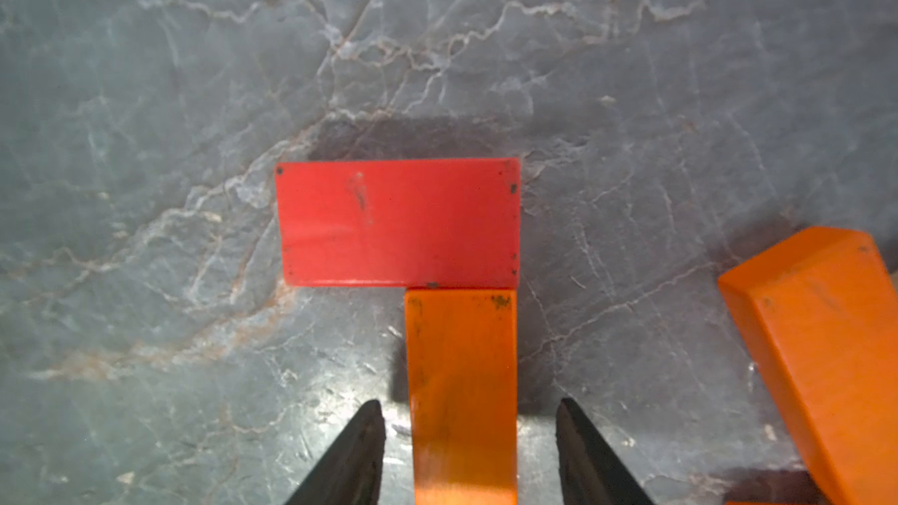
the red rectangular block at <399, 224> position wrt fingertips - 1.9 cm to the left / 5.2 cm up / 1.5 cm forward
